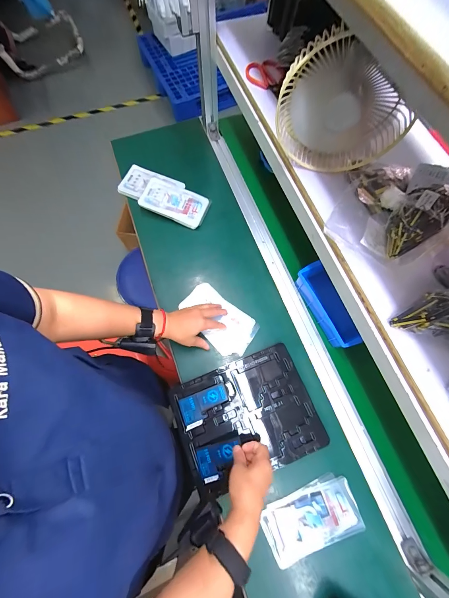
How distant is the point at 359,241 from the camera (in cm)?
40.4

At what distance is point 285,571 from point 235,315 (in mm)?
500

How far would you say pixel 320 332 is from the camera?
630mm

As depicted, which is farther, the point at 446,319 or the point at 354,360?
the point at 354,360

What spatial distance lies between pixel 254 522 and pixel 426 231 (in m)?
0.49

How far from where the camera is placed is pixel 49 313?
383 mm

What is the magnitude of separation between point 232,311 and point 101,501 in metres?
0.44

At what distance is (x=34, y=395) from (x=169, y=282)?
50.0 centimetres

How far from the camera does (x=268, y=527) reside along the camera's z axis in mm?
491

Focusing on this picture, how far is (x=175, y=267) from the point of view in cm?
70.0

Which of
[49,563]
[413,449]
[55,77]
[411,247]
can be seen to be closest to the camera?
[49,563]

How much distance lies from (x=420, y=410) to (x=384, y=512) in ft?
1.00

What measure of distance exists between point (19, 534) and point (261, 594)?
0.57 metres

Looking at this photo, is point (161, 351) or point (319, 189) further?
point (161, 351)

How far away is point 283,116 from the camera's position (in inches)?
16.79

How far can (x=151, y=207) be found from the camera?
0.69m

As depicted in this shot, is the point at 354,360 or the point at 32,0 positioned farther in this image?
the point at 32,0

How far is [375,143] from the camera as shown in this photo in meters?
0.42

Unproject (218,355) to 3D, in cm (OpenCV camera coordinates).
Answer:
(-1.3, 13.0, 59.3)

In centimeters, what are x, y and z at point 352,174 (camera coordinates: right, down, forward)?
(22.6, -22.1, 45.3)

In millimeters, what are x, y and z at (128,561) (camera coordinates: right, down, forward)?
(-87, 236, 230)

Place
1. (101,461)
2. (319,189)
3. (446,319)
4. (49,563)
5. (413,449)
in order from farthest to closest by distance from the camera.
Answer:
(413,449)
(319,189)
(446,319)
(101,461)
(49,563)

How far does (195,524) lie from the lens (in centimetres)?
37.6
